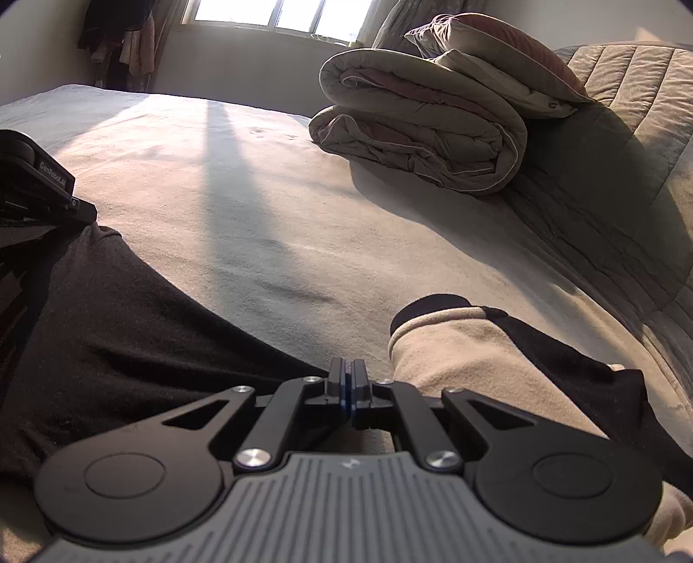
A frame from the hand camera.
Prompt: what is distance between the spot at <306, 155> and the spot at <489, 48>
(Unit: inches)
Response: 19.3 in

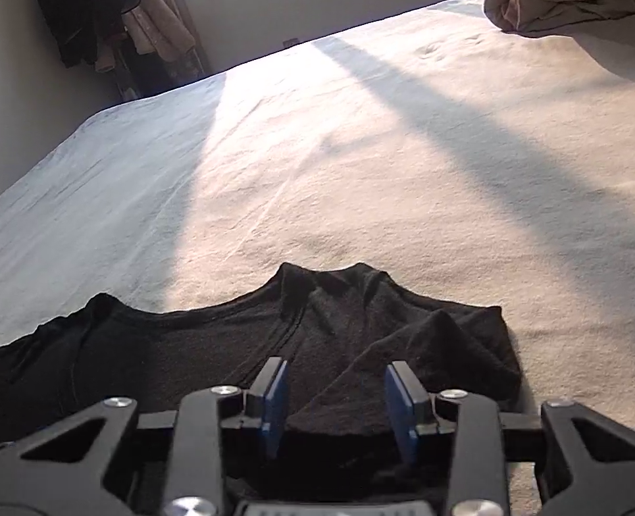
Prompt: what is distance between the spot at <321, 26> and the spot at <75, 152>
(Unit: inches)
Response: 55.9 in

